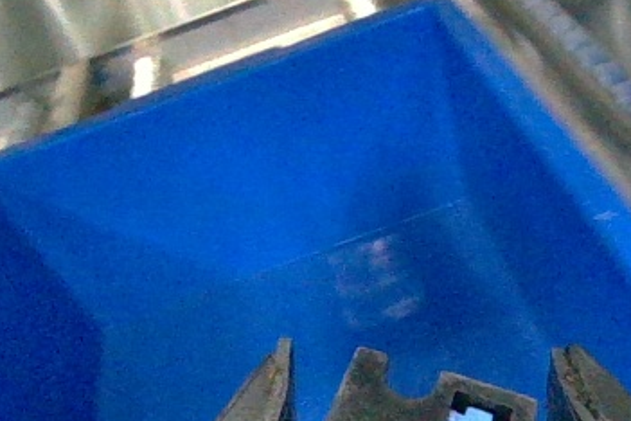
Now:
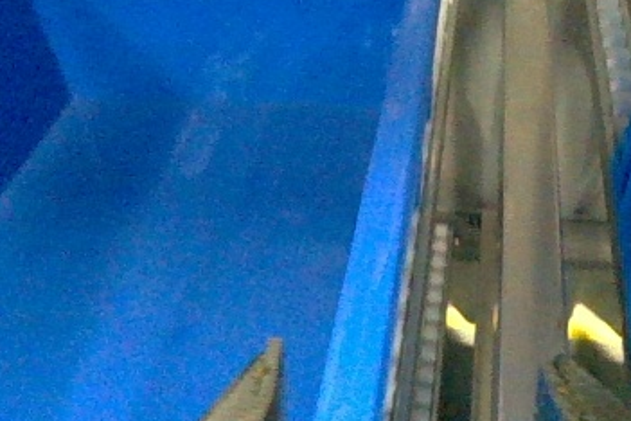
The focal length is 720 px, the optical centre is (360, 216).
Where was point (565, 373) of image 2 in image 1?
on the gripper
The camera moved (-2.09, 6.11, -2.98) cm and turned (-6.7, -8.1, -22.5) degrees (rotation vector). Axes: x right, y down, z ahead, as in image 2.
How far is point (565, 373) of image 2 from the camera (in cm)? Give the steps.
In image 1: it moves with the camera, so can't triangulate
Depth ≈ 9.4 cm
